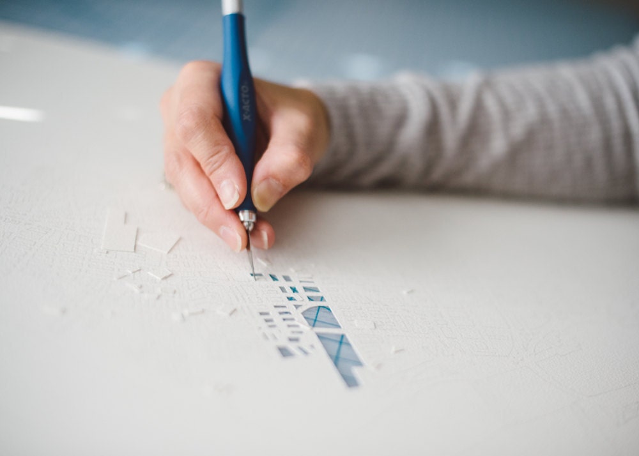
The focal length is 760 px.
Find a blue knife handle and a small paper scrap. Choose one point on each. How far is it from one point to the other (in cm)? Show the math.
Blue knife handle: at (239, 98), depth ~ 35.6 cm
Small paper scrap: at (158, 241), depth ~ 34.1 cm
Gap in the image plane ~ 7.5 cm
Depth gap = 35.6 - 34.1 = 1.5 cm
Straight-line distance = sqrt(gap in the image plane**2 + depth gap**2) = sqrt(7.5**2 + 1.5**2) = 7.6 cm
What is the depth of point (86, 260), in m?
0.319
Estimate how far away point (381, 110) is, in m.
0.431
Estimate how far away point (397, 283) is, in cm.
34.8
